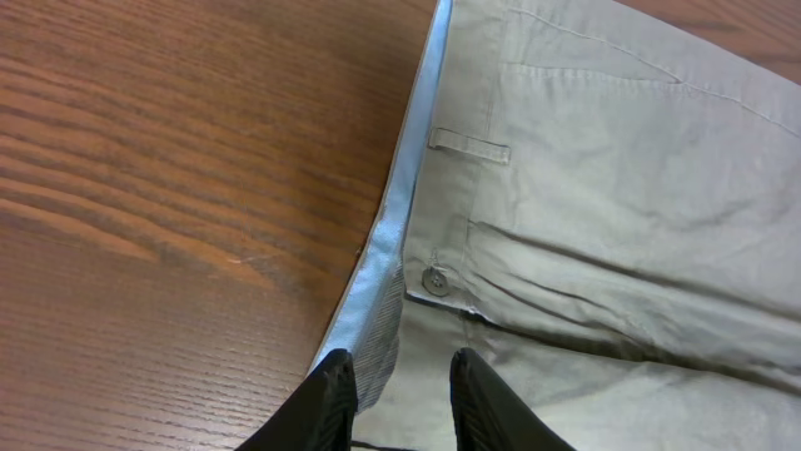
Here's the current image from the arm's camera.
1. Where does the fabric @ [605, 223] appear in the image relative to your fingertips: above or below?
In the image, the fabric @ [605, 223] is above the fingertips.
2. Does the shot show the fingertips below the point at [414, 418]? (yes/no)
No.
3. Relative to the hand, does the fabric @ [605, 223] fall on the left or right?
Going by the photo, right.
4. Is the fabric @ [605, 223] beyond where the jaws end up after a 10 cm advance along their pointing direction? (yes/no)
Yes.
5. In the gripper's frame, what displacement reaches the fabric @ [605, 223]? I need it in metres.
It's 0.132 m right, 0.043 m down and 0.168 m forward in the gripper's frame.
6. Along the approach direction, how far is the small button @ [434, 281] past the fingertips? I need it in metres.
Around 0.125 m forward.
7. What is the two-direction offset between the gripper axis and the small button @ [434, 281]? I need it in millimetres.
Shift 18 mm right and 58 mm down.
